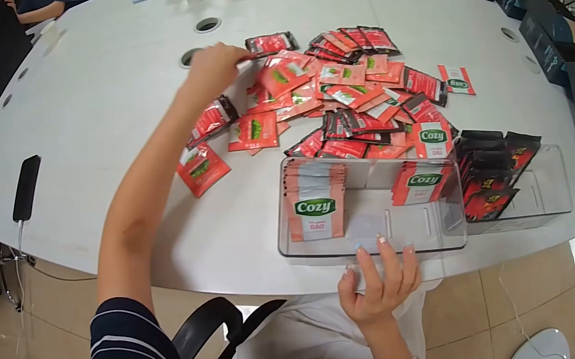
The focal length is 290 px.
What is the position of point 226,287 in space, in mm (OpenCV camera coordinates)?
(-81, 137, 343)

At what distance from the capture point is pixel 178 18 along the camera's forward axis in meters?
0.62

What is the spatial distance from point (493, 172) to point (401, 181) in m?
0.12

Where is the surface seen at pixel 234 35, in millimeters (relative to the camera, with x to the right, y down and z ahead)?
(-123, -300, 548)

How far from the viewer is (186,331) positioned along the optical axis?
427 millimetres

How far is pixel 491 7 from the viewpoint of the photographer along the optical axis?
23.03 inches

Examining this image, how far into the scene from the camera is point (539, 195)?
0.34 m

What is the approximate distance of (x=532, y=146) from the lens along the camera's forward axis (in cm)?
28.2

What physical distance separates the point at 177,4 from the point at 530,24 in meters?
1.00

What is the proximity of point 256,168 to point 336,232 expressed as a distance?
0.466ft

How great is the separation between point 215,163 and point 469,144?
0.34 metres

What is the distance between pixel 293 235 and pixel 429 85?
1.146 feet

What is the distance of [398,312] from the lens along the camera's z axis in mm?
454

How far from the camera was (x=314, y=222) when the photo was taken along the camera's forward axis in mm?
332

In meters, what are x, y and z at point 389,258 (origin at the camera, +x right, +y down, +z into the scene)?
(0.098, 0.081, 0.267)

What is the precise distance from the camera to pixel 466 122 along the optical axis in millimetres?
405

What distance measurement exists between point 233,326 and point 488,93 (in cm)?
72.4

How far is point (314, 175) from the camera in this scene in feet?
1.02
